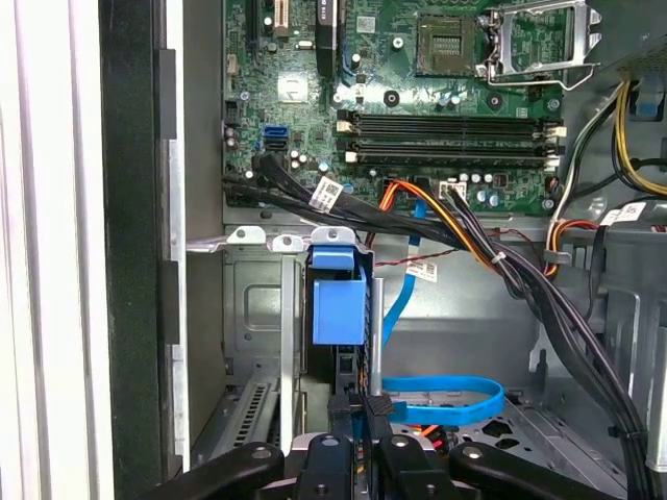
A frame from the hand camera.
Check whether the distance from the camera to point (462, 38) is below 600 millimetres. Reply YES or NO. YES.
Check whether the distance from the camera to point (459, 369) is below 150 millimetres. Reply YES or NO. NO.
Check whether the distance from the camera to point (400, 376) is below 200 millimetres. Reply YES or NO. NO.
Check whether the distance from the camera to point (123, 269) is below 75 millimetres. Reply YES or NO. NO.
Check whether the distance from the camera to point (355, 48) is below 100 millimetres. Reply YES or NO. NO.
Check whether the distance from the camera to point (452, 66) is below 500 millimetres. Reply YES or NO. YES.
